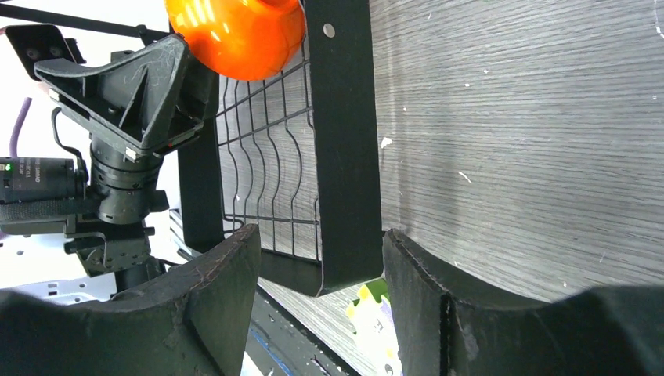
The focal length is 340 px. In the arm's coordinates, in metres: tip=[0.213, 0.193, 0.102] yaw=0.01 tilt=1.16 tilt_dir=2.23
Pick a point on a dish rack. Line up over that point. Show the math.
Dish rack: pixel (298, 137)
Going straight down, the gripper lands at: (444, 217)
Error right in the picture ≈ -0.159 m
Error up in the picture ≈ 0.061 m
Picture right, in the arm's axes = (cos(yaw), sin(yaw)) = (cos(0.01), sin(0.01)) = (1.000, 0.010)
Picture up, in the arm's axes = (-sin(yaw), cos(yaw)) = (-0.010, 1.000)
Move = error right × picture right + error up × picture up = -0.159 × (1.000, 0.010) + 0.061 × (-0.010, 1.000) = (-0.160, 0.059) m
Goal = tip + move = (0.213, 0.193) + (-0.160, 0.059) = (0.053, 0.252) m
Length of the move = √((-0.160)² + 0.059²) = 0.171 m
Lined up before the move (within 0.02 m)? 0.171 ≥ 0.02, so no
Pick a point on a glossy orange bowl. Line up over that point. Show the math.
Glossy orange bowl: pixel (243, 34)
Going straight down, the gripper lands at: (444, 217)
Error right in the picture ≈ -0.101 m
Error up in the picture ≈ 0.120 m
Picture right, in the arm's axes = (cos(yaw), sin(yaw)) = (cos(0.01), sin(0.01)) = (1.000, 0.010)
Picture up, in the arm's axes = (-sin(yaw), cos(yaw)) = (-0.010, 1.000)
Move = error right × picture right + error up × picture up = -0.101 × (1.000, 0.010) + 0.120 × (-0.010, 1.000) = (-0.102, 0.119) m
Goal = tip + move = (0.213, 0.193) + (-0.102, 0.119) = (0.111, 0.312) m
Length of the move = √((-0.102)² + 0.119²) = 0.157 m
Lined up before the move (within 0.02 m)? 0.157 ≥ 0.02, so no
